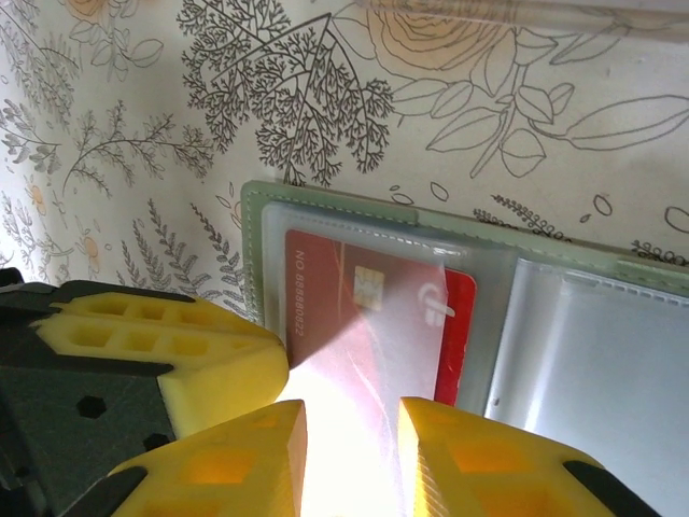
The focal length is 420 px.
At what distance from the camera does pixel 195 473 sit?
0.067 m

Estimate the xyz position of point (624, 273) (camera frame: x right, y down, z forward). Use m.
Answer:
(0.054, 0.003, 0.082)

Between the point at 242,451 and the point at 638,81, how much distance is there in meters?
0.094

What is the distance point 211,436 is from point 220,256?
0.095 m

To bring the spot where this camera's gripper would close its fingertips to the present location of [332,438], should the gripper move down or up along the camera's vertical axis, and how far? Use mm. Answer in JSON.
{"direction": "down", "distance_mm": 23}

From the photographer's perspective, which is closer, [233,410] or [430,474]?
[430,474]

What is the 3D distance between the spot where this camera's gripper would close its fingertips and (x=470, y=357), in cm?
3.1

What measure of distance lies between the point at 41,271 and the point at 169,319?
0.208 m

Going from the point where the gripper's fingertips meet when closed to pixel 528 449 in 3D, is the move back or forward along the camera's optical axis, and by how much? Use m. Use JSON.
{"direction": "back", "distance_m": 0.027}

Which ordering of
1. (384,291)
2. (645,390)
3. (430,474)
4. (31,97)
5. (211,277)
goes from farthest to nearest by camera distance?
(31,97), (211,277), (384,291), (645,390), (430,474)

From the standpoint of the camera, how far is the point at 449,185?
10.0 cm

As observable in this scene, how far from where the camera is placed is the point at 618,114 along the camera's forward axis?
77mm

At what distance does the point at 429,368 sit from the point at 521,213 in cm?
4.3

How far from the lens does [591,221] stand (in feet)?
0.278

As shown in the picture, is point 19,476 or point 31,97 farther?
point 31,97

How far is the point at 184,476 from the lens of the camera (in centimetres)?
6.3

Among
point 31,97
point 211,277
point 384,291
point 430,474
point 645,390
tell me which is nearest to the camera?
point 430,474

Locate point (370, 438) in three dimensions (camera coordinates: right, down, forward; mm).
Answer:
(7, 54, 124)

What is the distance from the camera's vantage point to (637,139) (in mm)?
77

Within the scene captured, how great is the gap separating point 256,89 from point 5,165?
0.226 meters

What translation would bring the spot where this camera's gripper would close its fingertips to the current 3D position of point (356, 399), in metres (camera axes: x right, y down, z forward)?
(0.001, 0.005, 0.028)

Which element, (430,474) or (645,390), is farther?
(645,390)

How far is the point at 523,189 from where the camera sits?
0.297 feet

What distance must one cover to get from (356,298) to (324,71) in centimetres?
6.0

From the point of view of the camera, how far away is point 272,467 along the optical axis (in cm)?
6.3

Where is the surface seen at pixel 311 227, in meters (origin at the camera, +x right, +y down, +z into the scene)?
(-0.010, -0.008, 0.113)

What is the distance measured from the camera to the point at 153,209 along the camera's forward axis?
0.176 metres
